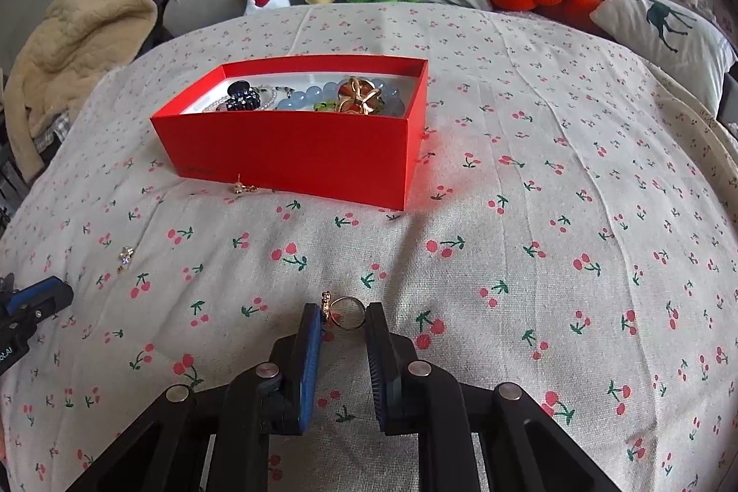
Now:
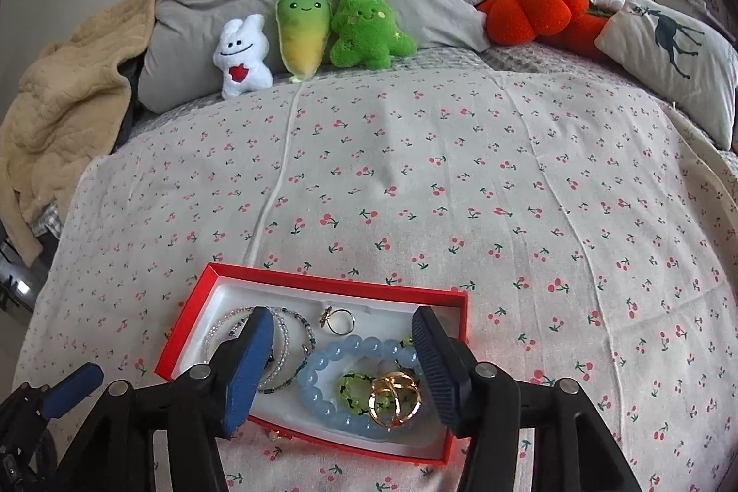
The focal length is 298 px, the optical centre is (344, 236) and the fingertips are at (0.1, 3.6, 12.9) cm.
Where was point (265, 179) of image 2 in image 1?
[275, 56]
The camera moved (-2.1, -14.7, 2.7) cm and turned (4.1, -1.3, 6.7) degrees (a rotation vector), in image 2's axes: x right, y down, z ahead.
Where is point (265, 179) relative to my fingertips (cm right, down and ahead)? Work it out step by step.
Same point in image 1: (275, 56)
Lens distortion: too large to triangulate
Estimated depth ≈ 35.0 cm
Right of the camera ≈ -9.6 cm
Down from the camera ≈ -6.9 cm
From the fingertips = (right, down, depth) − fingertips = (-9.6, -6.9, 35.0) − (0.1, 3.6, 12.9) = (-9.7, -10.5, 22.1) cm
Between the fingers? no
